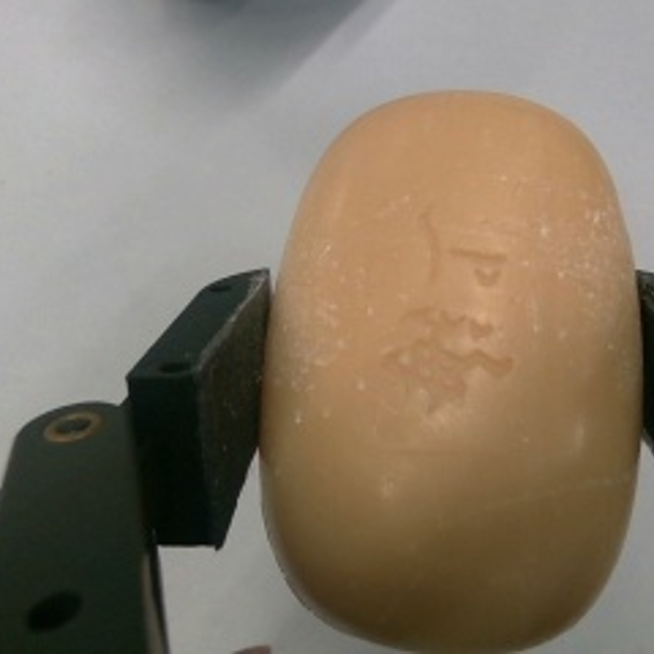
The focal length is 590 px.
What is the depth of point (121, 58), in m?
0.209
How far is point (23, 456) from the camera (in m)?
0.066
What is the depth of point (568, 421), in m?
0.076
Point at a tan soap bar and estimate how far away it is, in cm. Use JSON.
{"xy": [450, 434], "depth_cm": 7.3}
